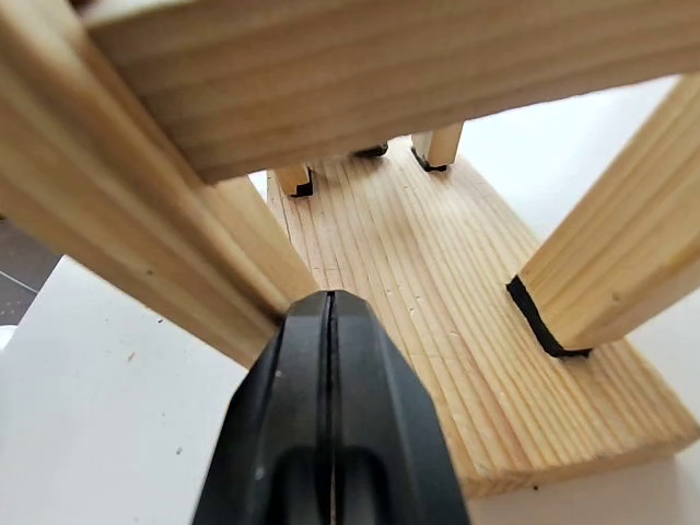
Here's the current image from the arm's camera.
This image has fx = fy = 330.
Prompt: Which is closer to the camera if you compare the spot at pixel [486, 243] and the spot at pixel [636, 47]?
Response: The spot at pixel [636, 47]

Prompt: Depth reading at the spot at pixel [560, 359]?
Response: Approximately 5 inches

Prompt: Which is nearer in depth, the spot at pixel [362, 44] or the spot at pixel [674, 181]?
Response: The spot at pixel [362, 44]

Prompt: From the camera's point of view, which is nearer: the spot at pixel [270, 127] or the spot at pixel [539, 387]?
Response: The spot at pixel [270, 127]

Prompt: How much is the distance from the spot at pixel [674, 181] to the spot at pixel [486, 243]?
Response: Approximately 3 inches

Prompt: For the log: distance between the spot at pixel [539, 387] and the spot at pixel [270, 127]?
Response: Approximately 5 inches

